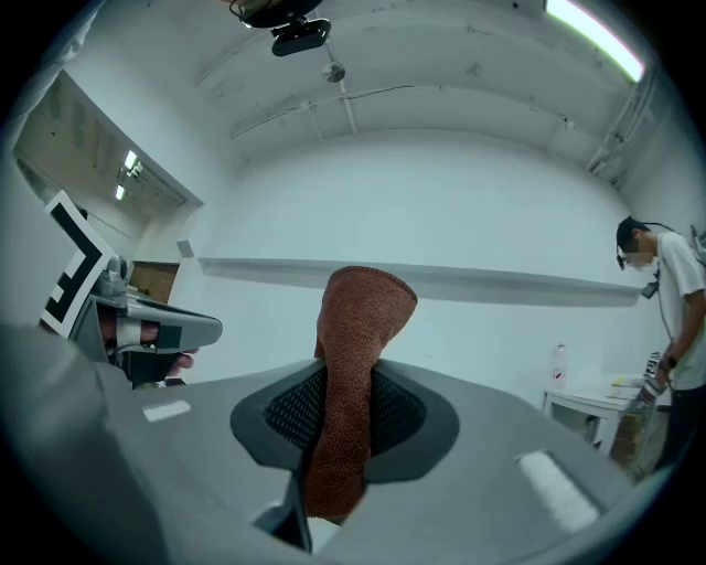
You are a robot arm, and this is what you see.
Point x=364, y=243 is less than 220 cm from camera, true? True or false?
True.
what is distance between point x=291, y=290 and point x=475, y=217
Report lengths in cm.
133.2 cm.
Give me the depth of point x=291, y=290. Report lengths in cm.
115.9 cm.
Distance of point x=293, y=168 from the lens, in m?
1.432 m.
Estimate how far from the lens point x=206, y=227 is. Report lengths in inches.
56.4 in.
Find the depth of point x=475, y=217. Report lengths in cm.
87.4 cm.
